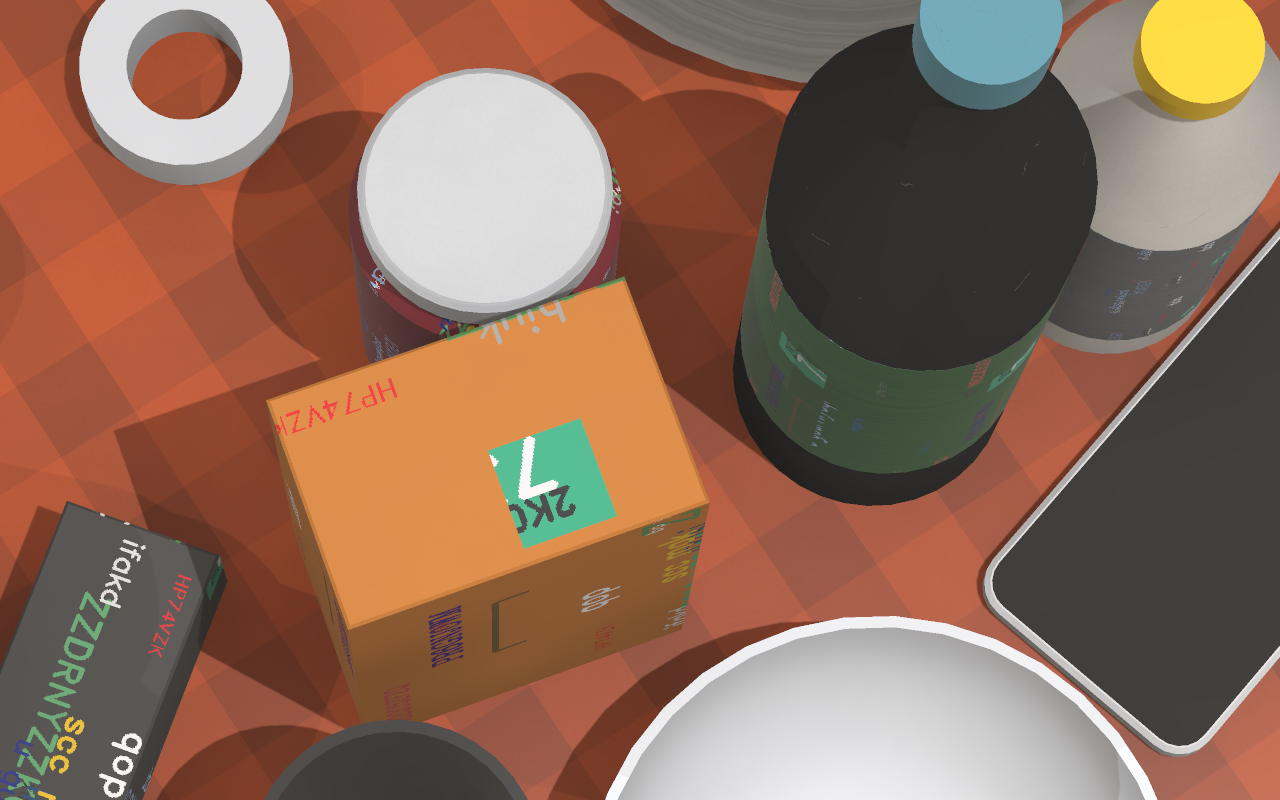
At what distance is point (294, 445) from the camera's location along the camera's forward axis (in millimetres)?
1018

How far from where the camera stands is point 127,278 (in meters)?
1.193

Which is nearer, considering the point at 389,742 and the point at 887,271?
the point at 887,271

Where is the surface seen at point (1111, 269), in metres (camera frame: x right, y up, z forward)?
(0.122, 0.034, 1.118)

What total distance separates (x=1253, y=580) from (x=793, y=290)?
8.09 inches

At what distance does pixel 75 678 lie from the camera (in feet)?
3.704

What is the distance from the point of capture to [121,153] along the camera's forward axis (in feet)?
3.907

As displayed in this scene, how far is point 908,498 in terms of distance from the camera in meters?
1.181

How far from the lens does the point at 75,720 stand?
1.126 meters

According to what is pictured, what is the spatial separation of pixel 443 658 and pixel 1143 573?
20.6 centimetres

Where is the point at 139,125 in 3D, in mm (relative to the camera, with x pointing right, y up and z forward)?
(-137, 75, 1183)

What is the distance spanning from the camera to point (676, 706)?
111.4 cm

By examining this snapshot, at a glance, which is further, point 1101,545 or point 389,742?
point 1101,545

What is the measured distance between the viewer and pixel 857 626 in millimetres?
1121

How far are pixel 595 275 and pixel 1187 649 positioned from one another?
0.681 ft

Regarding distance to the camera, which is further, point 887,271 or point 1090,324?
point 1090,324

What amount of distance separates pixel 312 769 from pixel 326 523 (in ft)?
0.241

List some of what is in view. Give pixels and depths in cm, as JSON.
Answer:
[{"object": "bottle", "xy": [912, 249], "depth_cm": 98.1}, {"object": "box", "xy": [493, 505], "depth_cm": 101.6}]
